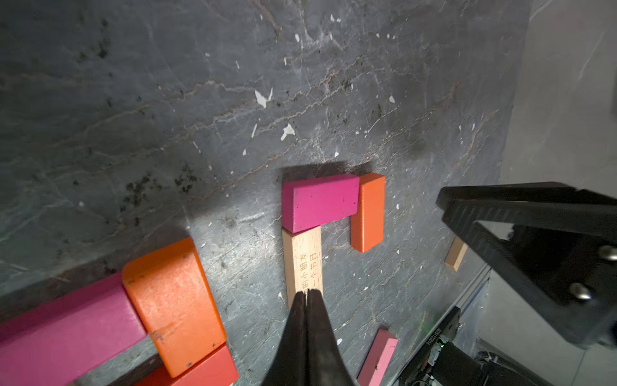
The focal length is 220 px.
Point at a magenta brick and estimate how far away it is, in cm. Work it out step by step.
Pixel: (318, 200)
Edges: (317, 178), (323, 223)
Size in the image = √((323 − 317)² + (223 − 178)²) = 45 px
Real size ≈ 3.1 cm
Distance from the camera = focal length × real size / size in the image = 220 × 3.1 / 45 = 15.2 cm
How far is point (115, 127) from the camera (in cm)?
8.7
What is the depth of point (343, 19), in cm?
14.0
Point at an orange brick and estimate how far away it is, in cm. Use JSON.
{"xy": [164, 279], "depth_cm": 9.5}
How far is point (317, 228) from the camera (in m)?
0.146
